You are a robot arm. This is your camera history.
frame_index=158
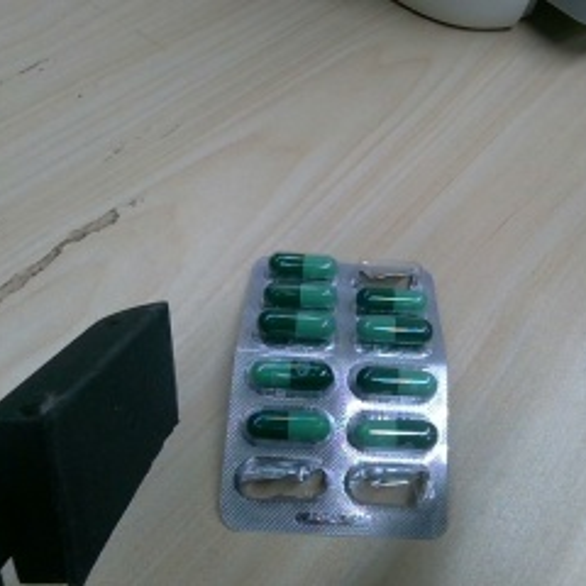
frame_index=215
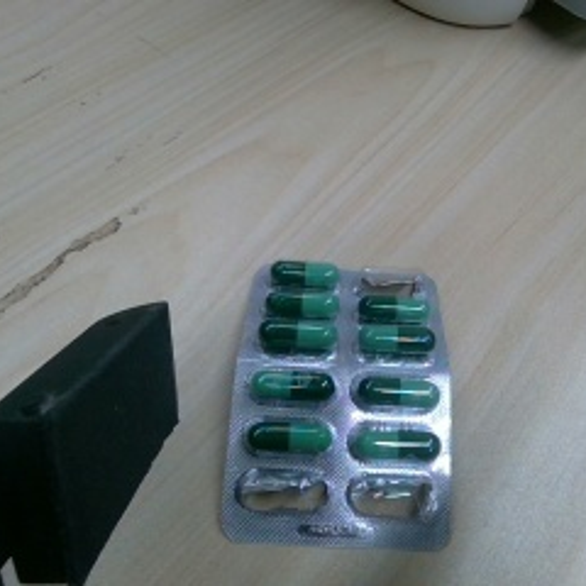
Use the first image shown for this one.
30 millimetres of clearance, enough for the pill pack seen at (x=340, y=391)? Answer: No.
